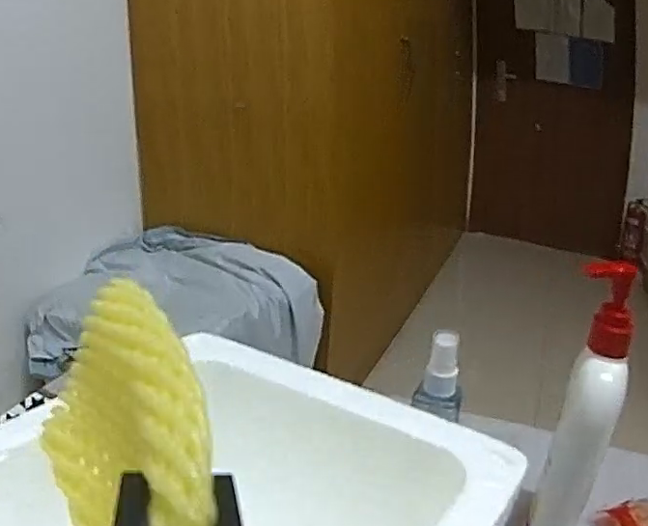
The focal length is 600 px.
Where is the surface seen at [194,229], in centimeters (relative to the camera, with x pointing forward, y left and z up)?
(164.3, 36.1, 9.7)

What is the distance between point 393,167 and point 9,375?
52.99 inches

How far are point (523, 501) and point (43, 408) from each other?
354mm

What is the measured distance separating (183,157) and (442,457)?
147.9 cm

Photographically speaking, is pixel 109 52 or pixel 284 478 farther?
pixel 109 52

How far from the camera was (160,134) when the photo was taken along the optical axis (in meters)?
1.581

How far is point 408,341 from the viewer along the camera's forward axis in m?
2.348

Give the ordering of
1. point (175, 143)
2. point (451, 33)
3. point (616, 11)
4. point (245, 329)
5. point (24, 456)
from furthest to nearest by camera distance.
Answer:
point (616, 11)
point (451, 33)
point (175, 143)
point (245, 329)
point (24, 456)

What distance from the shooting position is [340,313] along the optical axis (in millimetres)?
1649

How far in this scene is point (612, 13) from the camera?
123.07 inches

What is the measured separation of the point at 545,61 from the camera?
339.5 centimetres

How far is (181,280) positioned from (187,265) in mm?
78

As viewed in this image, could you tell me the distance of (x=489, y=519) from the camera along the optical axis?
17.5 centimetres

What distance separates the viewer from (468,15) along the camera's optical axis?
3.362 metres

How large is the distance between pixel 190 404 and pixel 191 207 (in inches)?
61.15

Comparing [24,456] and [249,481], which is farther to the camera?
[249,481]

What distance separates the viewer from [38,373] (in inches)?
47.82

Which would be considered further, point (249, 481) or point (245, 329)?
point (245, 329)

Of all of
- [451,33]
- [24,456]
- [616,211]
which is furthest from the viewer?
[616,211]

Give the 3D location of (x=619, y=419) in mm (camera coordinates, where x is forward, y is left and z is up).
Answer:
(1887, -1090, -503)

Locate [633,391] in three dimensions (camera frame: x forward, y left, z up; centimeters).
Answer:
(206.1, -124.0, -44.1)

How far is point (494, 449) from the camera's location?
0.213m

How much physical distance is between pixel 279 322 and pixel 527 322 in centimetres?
159.7
